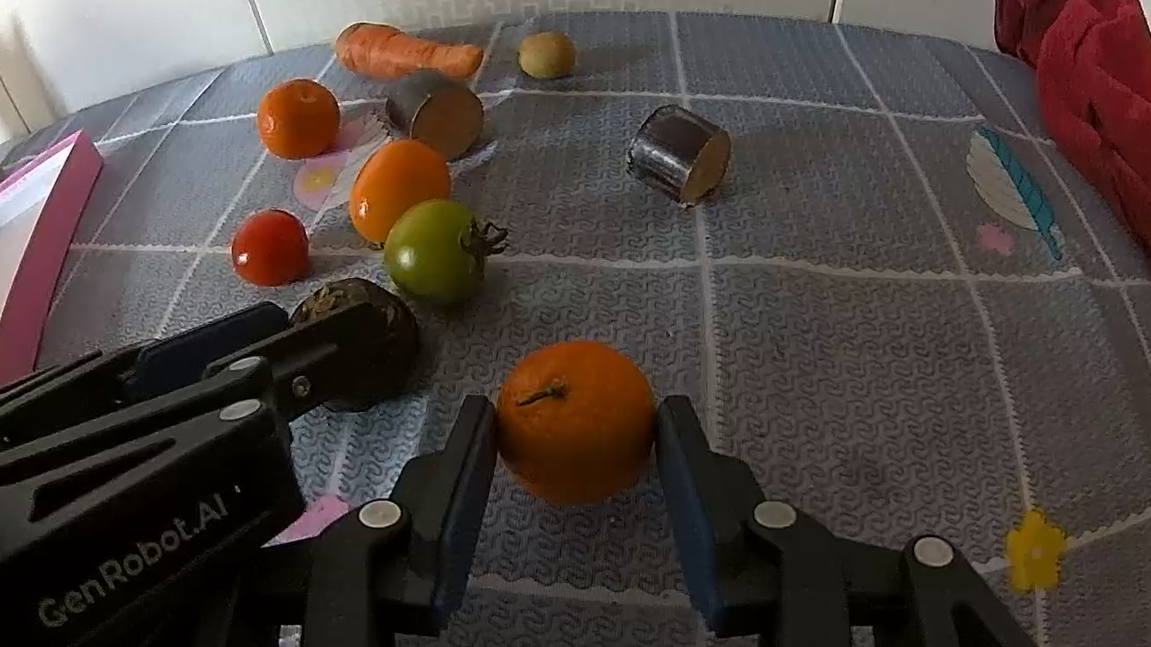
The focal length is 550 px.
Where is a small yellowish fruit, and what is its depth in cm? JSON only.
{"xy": [544, 56], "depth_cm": 25.3}
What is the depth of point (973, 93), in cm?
25.2
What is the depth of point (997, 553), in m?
0.106
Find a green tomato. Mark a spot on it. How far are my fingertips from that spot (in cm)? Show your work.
Where the fingertips would meet: at (579, 416), depth ≈ 12.9 cm
Green tomato: at (436, 248), depth ≈ 16.1 cm
Ahead = object depth - fingertip depth = 16.1 - 12.9 = 3.2 cm
Right of the fingertips ≈ -4.3 cm
Down from the fingertips ≈ -4.2 cm
Distance = √(ahead² + right² + down²) = √(3.2² + (-4.3)² + (-4.2)²) = 6.8 cm
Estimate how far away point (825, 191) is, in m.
0.204
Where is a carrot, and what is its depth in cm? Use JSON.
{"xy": [372, 48], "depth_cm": 26.6}
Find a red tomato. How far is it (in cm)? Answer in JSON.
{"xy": [268, 244], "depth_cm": 17.7}
